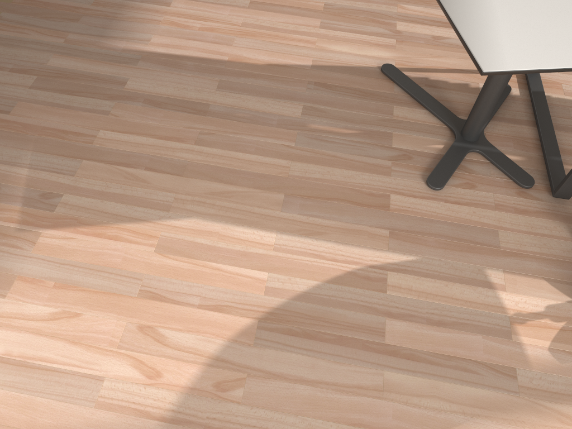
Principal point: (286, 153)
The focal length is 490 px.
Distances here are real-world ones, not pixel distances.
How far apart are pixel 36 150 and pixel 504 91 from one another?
2123 millimetres

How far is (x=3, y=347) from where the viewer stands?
59.7 inches

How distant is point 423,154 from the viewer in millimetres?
2110

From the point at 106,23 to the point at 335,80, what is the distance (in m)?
1.24

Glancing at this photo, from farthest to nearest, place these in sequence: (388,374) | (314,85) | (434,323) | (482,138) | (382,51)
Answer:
(382,51) → (314,85) → (482,138) → (434,323) → (388,374)

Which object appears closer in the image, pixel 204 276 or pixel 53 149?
pixel 204 276

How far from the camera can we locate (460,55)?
2566 mm

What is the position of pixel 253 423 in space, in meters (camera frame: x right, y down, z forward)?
(-0.09, 0.78, 1.42)

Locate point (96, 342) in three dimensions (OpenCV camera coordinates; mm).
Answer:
(-594, 591, 1539)

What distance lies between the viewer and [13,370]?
148 cm

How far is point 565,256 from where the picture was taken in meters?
1.83

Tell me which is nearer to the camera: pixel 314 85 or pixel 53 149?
pixel 53 149

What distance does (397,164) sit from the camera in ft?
6.78

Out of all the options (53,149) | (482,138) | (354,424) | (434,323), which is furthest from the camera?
(482,138)

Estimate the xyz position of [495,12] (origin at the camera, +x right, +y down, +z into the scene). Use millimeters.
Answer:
(679, -458, 1596)

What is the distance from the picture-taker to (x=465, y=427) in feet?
4.72

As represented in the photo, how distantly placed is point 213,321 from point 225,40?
4.84 feet

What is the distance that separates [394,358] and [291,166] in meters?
0.83

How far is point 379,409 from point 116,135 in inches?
56.9

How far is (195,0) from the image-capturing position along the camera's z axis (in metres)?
2.76

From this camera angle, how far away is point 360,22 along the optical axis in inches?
106

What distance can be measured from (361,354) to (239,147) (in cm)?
95

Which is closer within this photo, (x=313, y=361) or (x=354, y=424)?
(x=354, y=424)
